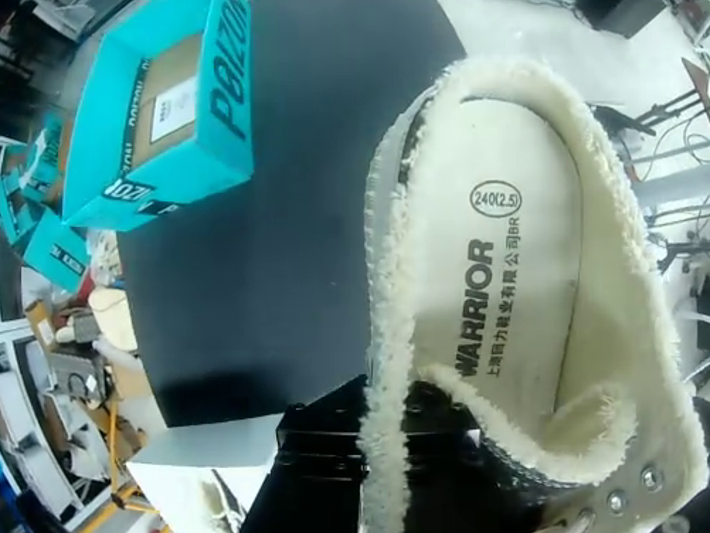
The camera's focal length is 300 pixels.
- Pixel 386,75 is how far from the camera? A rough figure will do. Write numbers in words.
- three hundred ninety-one millimetres
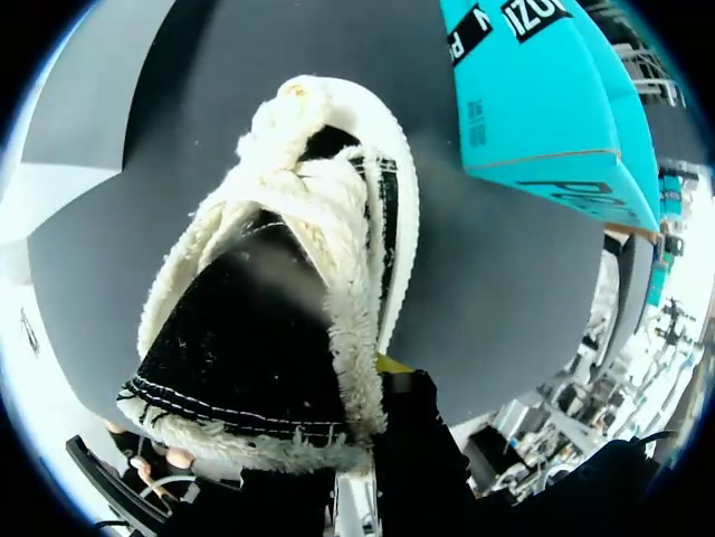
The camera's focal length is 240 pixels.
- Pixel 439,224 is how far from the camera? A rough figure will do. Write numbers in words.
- two hundred nine millimetres
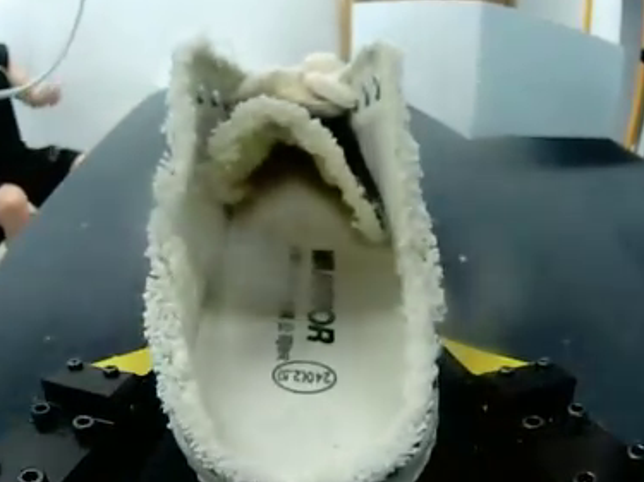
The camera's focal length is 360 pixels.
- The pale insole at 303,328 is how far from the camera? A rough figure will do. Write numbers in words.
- one hundred millimetres
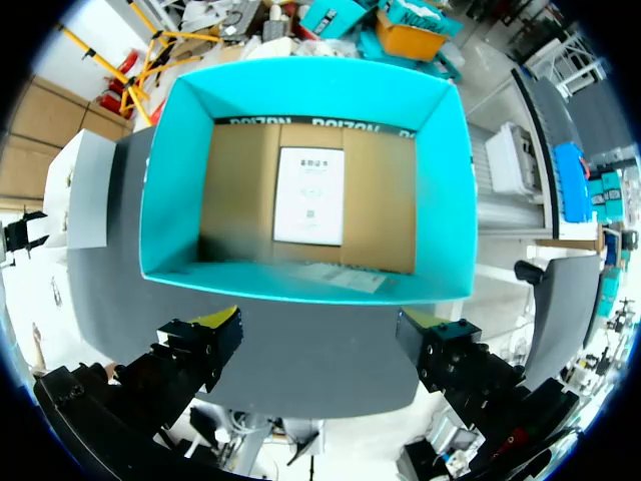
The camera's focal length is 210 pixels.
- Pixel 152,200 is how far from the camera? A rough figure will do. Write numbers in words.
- two hundred six millimetres
